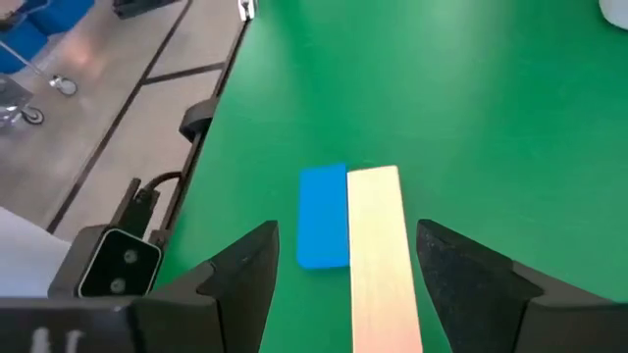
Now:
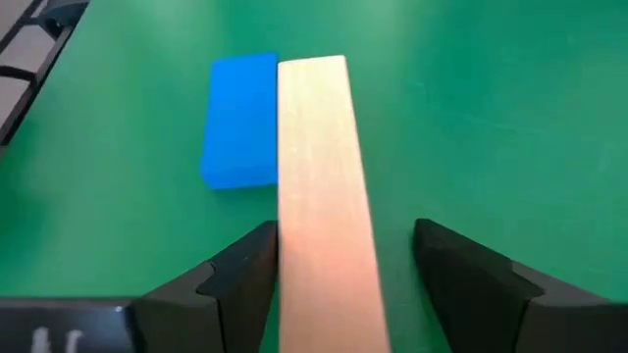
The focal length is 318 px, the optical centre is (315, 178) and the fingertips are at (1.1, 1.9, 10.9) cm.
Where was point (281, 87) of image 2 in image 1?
[350, 191]
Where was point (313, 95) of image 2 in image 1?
[373, 196]
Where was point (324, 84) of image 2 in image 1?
[381, 188]
